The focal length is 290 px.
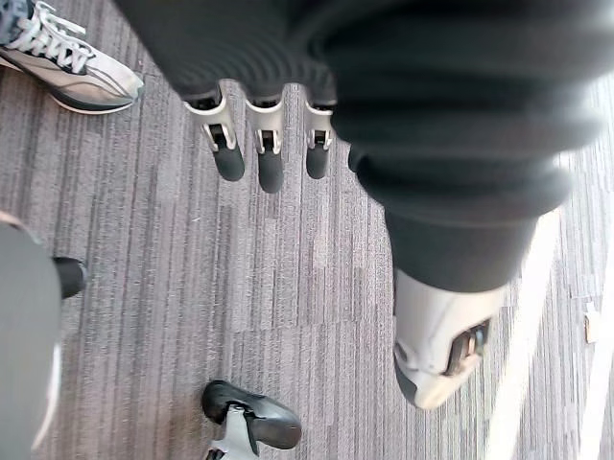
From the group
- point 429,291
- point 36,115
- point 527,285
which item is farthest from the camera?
point 527,285

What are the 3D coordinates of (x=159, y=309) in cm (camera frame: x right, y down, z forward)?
(-29.8, 13.6, 55.8)

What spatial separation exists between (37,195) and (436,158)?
642mm

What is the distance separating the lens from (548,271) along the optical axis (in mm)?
1160

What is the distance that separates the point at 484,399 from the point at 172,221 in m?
1.059

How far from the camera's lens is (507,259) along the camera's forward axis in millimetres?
64

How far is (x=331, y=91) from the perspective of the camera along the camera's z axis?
0.090 meters

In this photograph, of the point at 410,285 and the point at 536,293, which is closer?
the point at 410,285

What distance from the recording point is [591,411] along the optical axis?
4.304ft

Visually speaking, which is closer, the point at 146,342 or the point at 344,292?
the point at 146,342

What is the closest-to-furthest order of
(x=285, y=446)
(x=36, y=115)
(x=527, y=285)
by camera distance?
1. (x=36, y=115)
2. (x=285, y=446)
3. (x=527, y=285)

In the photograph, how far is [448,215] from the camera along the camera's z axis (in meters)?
0.061

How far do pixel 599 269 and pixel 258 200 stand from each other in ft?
5.633

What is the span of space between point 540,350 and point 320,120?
4.543 feet

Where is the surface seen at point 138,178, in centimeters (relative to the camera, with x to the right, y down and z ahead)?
(-33.0, -11.1, 54.4)

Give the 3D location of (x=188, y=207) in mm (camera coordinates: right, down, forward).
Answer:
(-253, -62, 582)

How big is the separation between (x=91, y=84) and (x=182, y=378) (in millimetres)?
552

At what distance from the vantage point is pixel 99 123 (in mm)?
514

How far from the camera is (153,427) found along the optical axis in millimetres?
542

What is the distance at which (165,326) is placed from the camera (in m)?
0.561

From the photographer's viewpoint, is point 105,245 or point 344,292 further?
point 344,292

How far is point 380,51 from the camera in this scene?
46 mm
